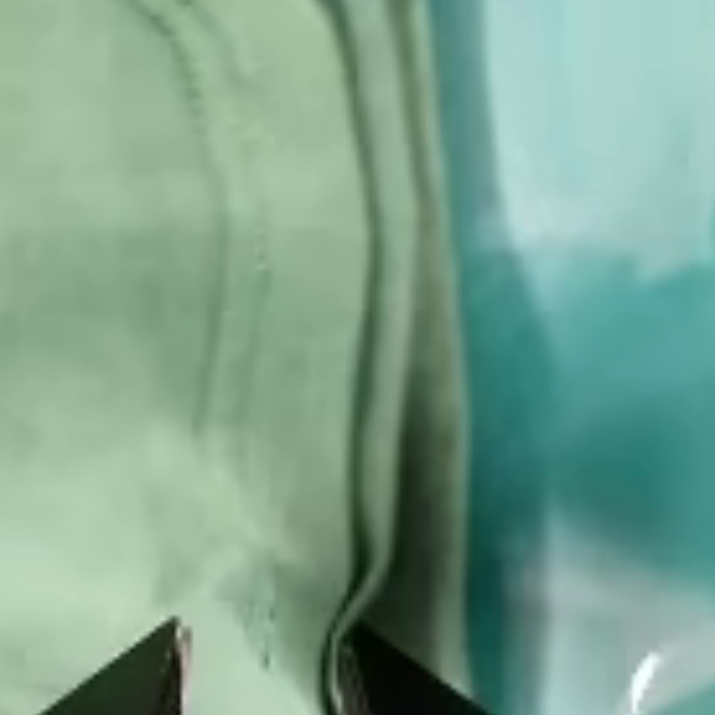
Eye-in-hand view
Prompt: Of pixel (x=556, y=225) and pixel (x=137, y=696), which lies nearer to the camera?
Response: pixel (x=137, y=696)

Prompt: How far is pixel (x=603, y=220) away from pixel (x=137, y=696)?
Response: about 9.7 cm

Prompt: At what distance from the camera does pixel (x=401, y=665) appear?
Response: about 17.1 cm

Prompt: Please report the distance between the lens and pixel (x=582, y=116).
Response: about 18.4 cm

